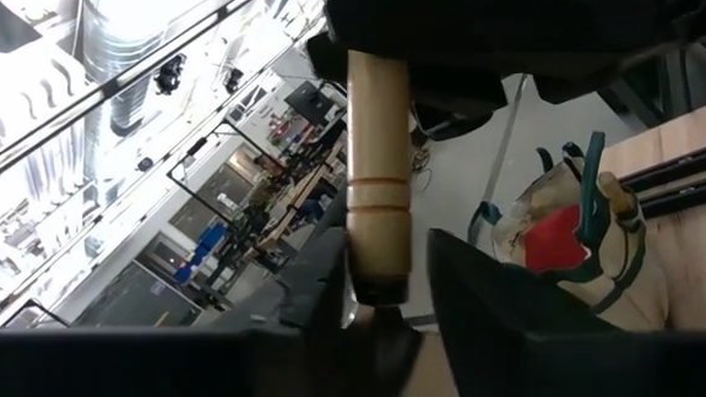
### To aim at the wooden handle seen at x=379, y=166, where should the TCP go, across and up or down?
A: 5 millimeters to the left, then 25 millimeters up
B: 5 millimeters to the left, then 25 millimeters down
A: 5 millimeters to the left, then 25 millimeters up

